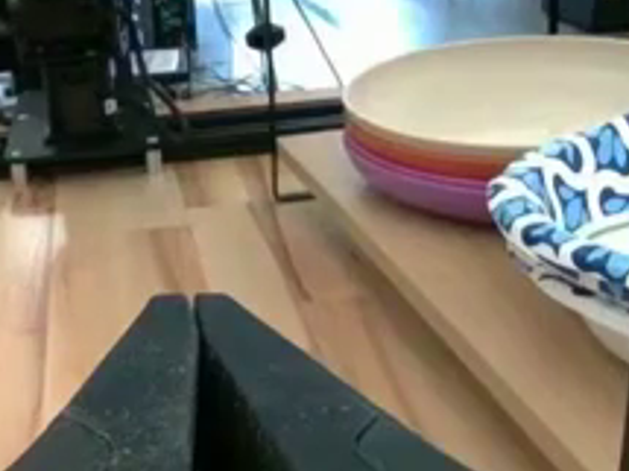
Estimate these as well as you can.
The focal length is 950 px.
Compute the norm of the vector from the spot at <311, 89> to the spot at <361, 19>. (in inches)
=> ~165.2 in
Find the depth of the spot at <361, 19>. (in inches)
=> ~196.8 in
Would you say the spot at <168, 332> lies more than 2 in from where the camera is? Reply YES or NO.
=> YES
Range to the spot at <311, 89> in inches?
=> ~36.5 in
which is nearer, the spot at <294, 299> or the spot at <112, 77>
=> the spot at <294, 299>
In this image, which is closer: the spot at <168, 320> or the spot at <595, 247>?
=> the spot at <168, 320>
Can you estimate how far the spot at <112, 77> is from the spot at <595, 247> in inches?
=> ~19.2 in
How far apart, point to point, are the spot at <168, 332> and the spot at <294, 299> in inches?
=> ~17.6 in
